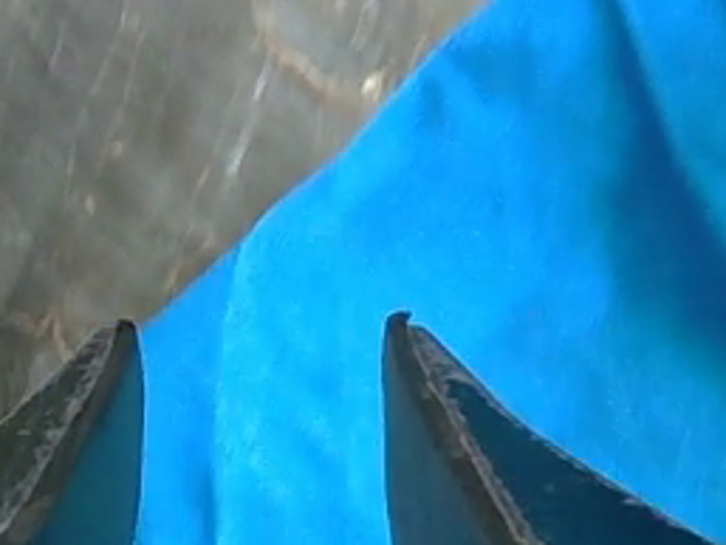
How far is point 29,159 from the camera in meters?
0.269

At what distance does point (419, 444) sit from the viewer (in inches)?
4.38

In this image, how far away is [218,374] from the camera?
0.731ft

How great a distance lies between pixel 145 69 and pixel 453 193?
8.4 centimetres

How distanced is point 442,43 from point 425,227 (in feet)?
0.094

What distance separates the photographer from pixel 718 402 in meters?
0.158

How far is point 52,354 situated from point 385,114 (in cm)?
11.2

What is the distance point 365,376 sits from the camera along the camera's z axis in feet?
0.656

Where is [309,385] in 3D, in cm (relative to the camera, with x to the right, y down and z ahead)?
(-0.9, 1.9, 20.8)

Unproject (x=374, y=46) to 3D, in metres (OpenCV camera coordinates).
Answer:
(0.002, -0.037, 0.199)

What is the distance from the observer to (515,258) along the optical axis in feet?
0.586

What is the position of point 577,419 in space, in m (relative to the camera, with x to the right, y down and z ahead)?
(0.029, 0.020, 0.173)

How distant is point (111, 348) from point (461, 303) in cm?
6.8

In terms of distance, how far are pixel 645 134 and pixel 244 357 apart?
0.283ft

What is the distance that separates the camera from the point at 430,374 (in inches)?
4.85

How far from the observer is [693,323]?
160mm

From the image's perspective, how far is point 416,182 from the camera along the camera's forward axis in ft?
0.621
